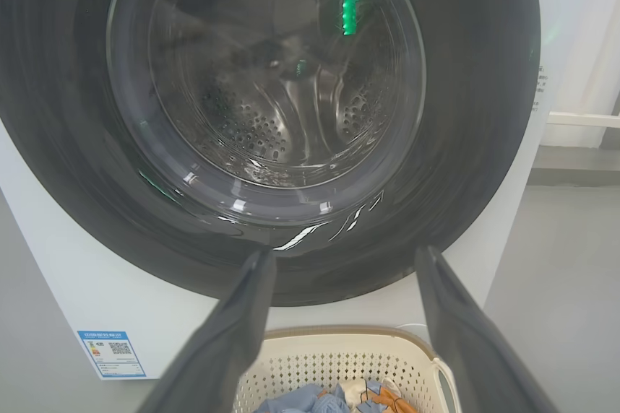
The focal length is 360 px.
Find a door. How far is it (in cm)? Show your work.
Position in the image: (472, 123)
Endpoints: (3, 124), (526, 124)
Span in pixels = 526 - 3 = 523 px
Actual span ~ 48.1 cm
Distance = focal length * actual span / span in pixels = 360 * 48.1 / 523 = 33.1 cm
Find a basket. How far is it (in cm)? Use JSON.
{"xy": [327, 342], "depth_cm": 51.8}
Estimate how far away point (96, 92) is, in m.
0.33
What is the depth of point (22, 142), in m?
0.32
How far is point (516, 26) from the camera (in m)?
0.29
